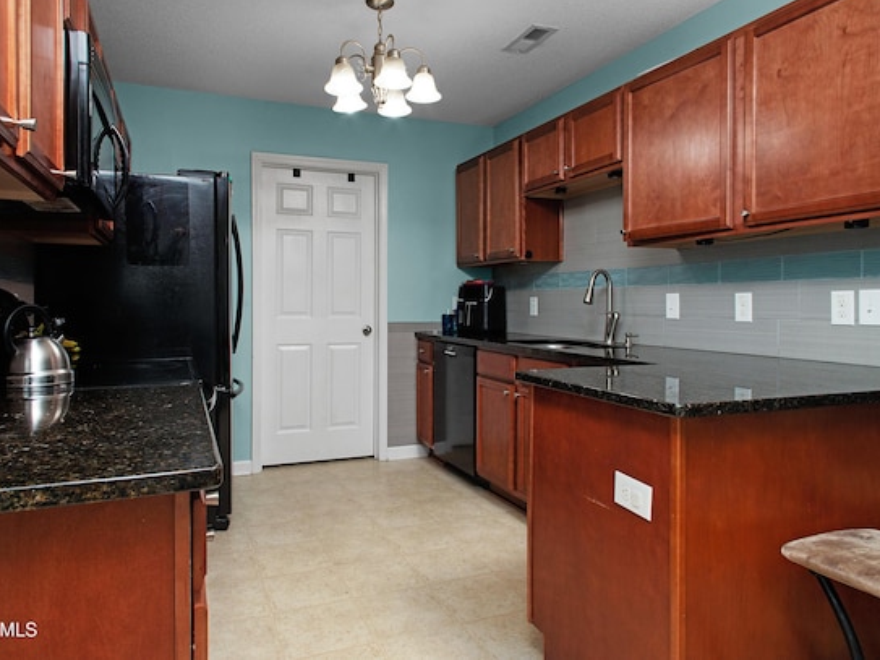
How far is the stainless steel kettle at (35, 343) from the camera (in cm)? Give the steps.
Edges: (35, 304), (35, 394)
True size ≈ 24.3 cm
Size in the image = 394 - 304 = 90 px
Focal length ≈ 600 px
Depth = focal length * true size / size in the image = 600 * 24.3 / 90 = 162.0 cm
